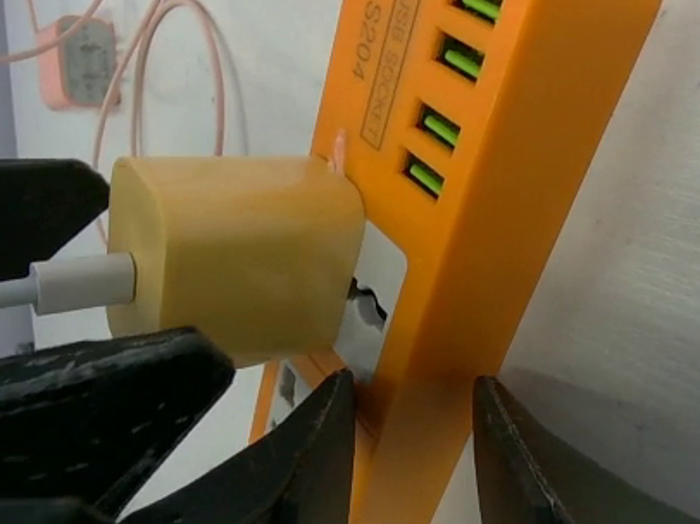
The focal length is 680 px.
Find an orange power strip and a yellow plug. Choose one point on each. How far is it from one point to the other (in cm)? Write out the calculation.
Orange power strip: at (499, 14), depth ≈ 10.4 cm
Yellow plug: at (242, 243), depth ≈ 12.2 cm
Difference in the image plane ≈ 5.5 cm
Depth difference = 12.2 − 10.4 = 1.8 cm
Total distance = √(difference in the image plane² + depth difference²) = √(5.5² + 1.8²) = 5.8 cm
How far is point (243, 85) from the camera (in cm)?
23.2
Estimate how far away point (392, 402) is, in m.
0.138
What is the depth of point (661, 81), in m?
0.116
